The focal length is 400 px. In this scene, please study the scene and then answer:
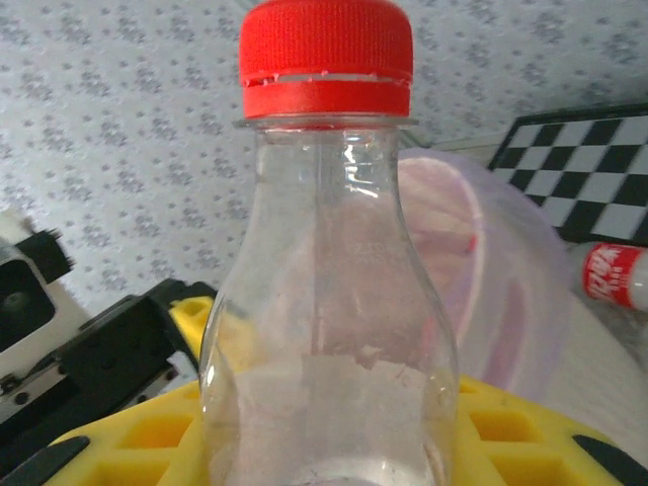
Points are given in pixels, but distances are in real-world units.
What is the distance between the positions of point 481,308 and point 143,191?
687mm

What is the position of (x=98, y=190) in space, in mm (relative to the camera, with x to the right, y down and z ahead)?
(-405, -94, 701)

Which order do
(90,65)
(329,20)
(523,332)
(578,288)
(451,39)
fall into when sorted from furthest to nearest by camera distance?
(90,65) → (451,39) → (578,288) → (523,332) → (329,20)

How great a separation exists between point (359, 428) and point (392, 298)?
0.86 inches

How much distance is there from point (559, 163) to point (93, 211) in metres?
0.752

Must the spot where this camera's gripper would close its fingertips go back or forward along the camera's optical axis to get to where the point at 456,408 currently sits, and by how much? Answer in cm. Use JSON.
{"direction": "back", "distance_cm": 2.2}

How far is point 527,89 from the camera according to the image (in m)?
0.610

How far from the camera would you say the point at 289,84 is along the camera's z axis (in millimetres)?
65

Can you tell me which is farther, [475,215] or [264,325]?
[475,215]

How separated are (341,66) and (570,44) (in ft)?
1.900

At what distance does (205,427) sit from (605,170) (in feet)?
1.820

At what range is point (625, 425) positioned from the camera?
0.980ft

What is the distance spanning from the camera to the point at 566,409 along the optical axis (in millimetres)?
260

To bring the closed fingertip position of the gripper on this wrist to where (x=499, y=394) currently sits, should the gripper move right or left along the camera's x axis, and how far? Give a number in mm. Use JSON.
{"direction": "right", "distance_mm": 33}

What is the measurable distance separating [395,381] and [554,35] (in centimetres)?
59.3

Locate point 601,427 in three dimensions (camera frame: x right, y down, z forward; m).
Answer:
(0.200, 0.133, 0.283)

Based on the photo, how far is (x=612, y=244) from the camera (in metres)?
0.419

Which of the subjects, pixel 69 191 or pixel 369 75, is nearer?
pixel 369 75

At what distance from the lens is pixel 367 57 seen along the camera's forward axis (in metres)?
0.065

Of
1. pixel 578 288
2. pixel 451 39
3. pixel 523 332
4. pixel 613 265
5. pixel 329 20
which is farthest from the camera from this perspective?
pixel 451 39

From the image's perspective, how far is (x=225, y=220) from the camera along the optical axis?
80.0cm

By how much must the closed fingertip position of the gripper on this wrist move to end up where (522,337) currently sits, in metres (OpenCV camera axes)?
(0.106, 0.016, 0.119)

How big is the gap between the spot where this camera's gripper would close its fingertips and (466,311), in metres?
0.128

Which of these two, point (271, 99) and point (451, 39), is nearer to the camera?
point (271, 99)

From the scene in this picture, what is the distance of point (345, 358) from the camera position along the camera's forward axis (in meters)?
0.063

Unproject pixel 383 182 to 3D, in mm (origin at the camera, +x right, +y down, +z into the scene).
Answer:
(11, -11, 73)

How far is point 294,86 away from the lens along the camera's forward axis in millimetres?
65
